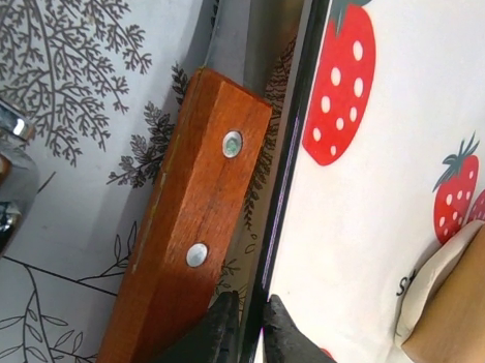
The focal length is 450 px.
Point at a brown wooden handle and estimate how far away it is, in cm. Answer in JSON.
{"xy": [202, 182], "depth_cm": 11.1}
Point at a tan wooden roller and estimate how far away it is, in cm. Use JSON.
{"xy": [451, 344], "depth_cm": 24.3}
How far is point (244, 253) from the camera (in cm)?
13.7
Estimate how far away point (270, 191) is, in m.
0.131
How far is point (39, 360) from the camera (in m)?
0.115
